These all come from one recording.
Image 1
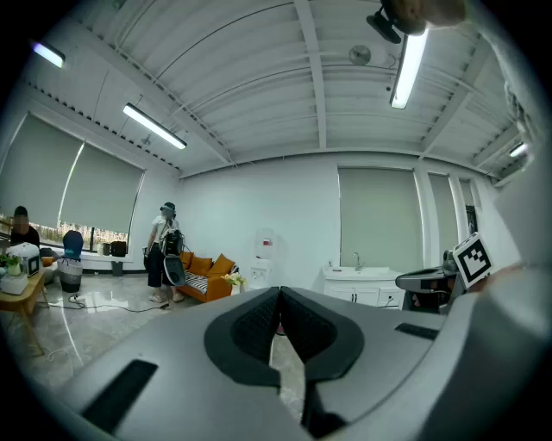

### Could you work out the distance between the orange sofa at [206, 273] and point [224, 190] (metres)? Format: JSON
{"estimate_m": 1.72}

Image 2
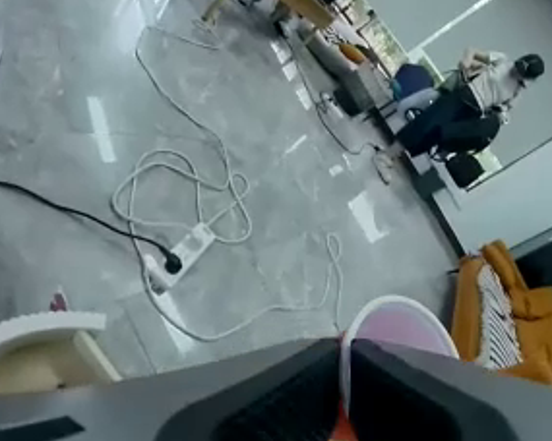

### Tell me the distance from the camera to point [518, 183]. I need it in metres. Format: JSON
{"estimate_m": 2.40}

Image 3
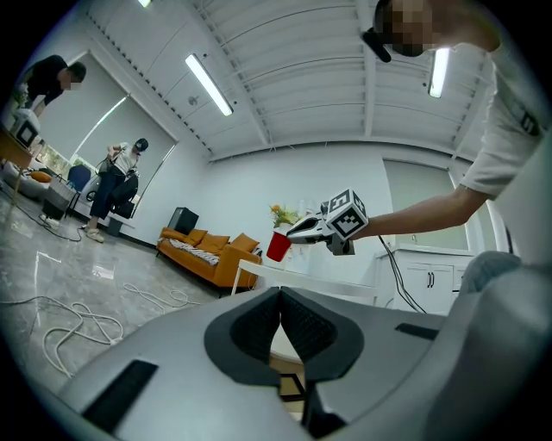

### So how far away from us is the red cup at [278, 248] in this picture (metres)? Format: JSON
{"estimate_m": 0.36}

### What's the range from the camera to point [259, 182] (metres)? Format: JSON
{"estimate_m": 2.35}

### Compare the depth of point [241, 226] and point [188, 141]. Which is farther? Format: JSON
{"estimate": "point [188, 141]"}

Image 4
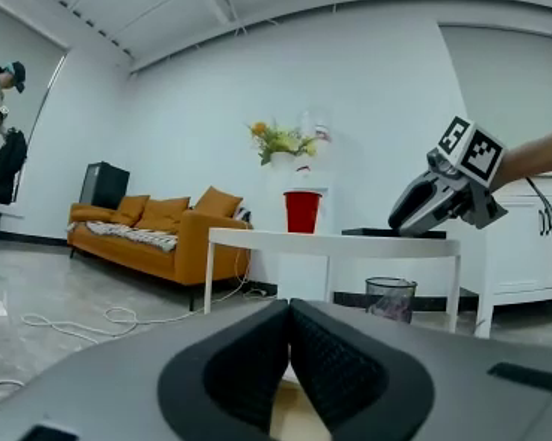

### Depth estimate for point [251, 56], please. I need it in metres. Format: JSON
{"estimate_m": 1.99}

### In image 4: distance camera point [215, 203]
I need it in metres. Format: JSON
{"estimate_m": 1.77}

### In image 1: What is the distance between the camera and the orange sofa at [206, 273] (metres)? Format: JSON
{"estimate_m": 2.13}

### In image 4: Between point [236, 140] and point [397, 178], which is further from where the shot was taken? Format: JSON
{"estimate": "point [236, 140]"}

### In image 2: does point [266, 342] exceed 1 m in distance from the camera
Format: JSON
{"estimate": false}

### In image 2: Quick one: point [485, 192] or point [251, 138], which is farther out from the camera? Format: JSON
{"estimate": "point [485, 192]"}

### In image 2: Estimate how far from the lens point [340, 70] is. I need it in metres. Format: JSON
{"estimate_m": 2.63}

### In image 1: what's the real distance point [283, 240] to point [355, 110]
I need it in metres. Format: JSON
{"estimate_m": 2.21}

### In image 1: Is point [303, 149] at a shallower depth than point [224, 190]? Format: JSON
{"estimate": true}

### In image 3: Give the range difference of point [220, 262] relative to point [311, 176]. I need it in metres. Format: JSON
{"estimate_m": -0.89}

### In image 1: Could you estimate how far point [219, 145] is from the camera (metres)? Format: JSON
{"estimate_m": 2.19}

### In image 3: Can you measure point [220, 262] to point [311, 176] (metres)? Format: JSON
{"estimate_m": 1.79}

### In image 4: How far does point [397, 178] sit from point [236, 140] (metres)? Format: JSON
{"estimate_m": 1.37}

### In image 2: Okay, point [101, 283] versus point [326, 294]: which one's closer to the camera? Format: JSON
{"estimate": "point [101, 283]"}

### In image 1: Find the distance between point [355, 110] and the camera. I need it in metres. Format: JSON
{"estimate_m": 1.30}

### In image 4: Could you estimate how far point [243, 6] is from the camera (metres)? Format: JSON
{"estimate_m": 1.88}

